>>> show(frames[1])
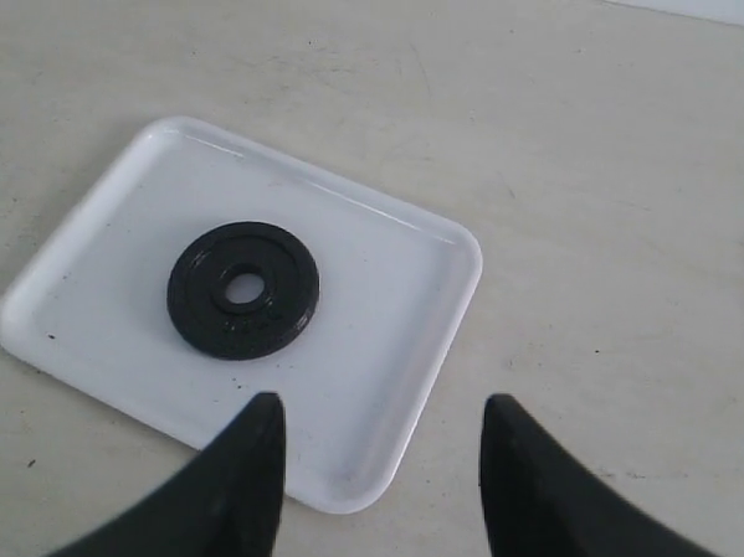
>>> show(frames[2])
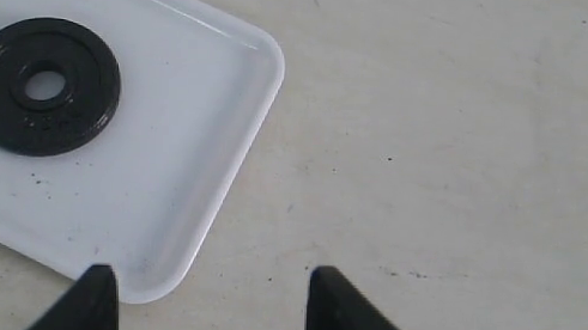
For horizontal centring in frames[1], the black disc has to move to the right.
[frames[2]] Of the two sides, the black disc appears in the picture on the left.
